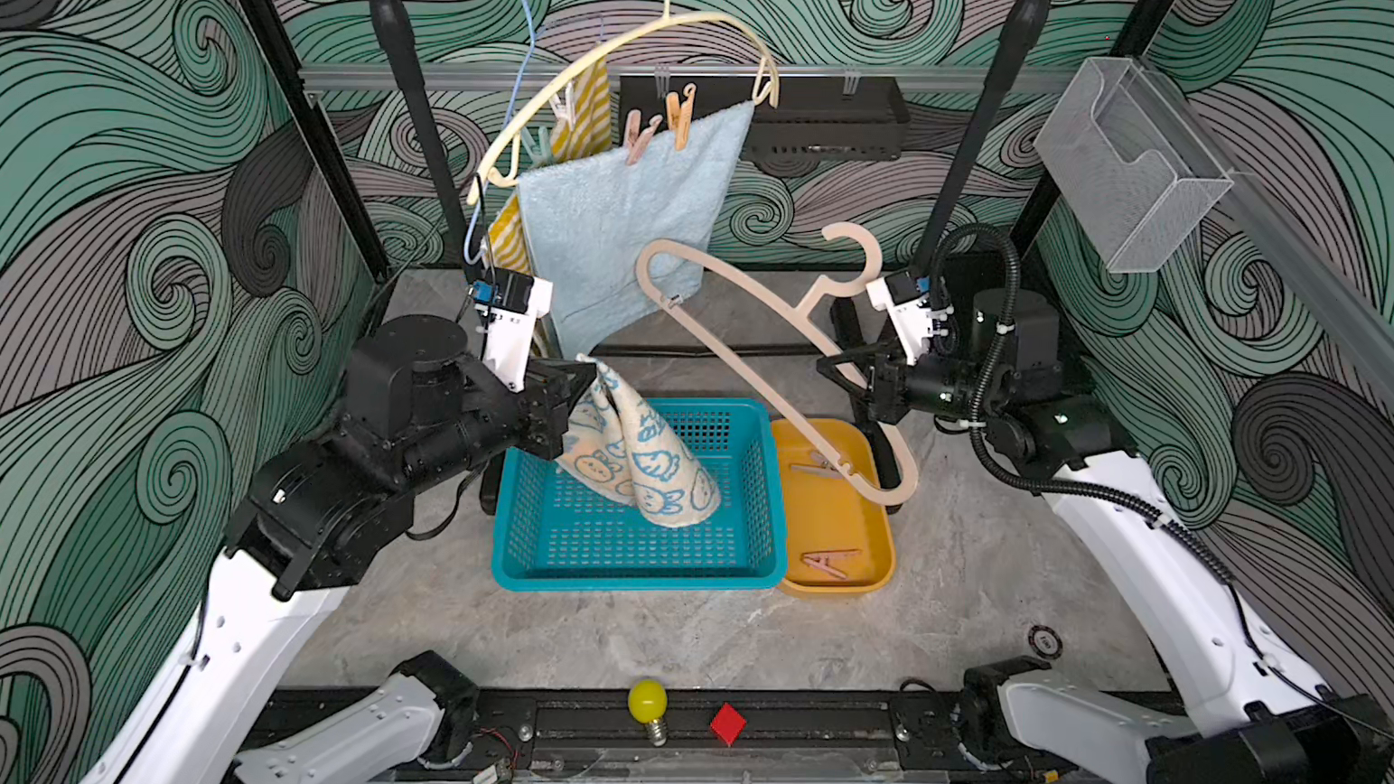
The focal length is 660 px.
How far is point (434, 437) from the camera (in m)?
0.46
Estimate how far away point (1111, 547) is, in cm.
47.6
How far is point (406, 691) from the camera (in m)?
0.63
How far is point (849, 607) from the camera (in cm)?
84.9
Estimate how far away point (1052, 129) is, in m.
0.98
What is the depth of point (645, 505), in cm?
72.5
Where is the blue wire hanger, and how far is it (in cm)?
(470, 231), 56.1 cm
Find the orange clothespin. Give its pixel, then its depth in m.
(678, 116), 0.670 m
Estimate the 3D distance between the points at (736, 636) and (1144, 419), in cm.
65.2
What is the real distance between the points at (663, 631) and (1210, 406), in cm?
73.9
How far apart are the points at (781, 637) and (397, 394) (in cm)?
63.5
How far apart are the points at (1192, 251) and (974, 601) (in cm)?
52.8
